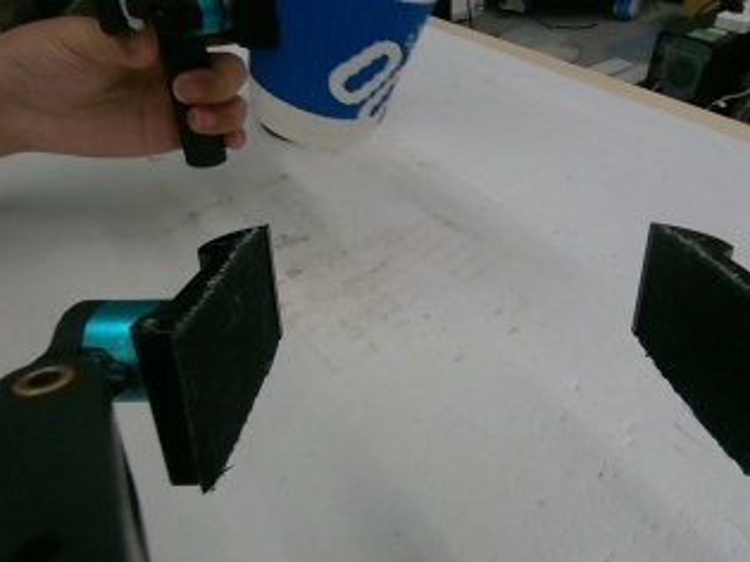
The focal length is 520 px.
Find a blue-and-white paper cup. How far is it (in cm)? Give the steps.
Location: (327, 77)
Opposite edges: (251, 73), (398, 73)
Size in pixels = 398 - 251 = 147 px
Physical size ≈ 6.0 cm
Distance from the camera = focal length × physical size / size in pixels = 520 × 6.0 / 147 = 21.2 cm
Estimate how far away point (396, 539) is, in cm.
18.8
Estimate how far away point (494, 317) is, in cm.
26.7
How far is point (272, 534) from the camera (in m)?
0.191
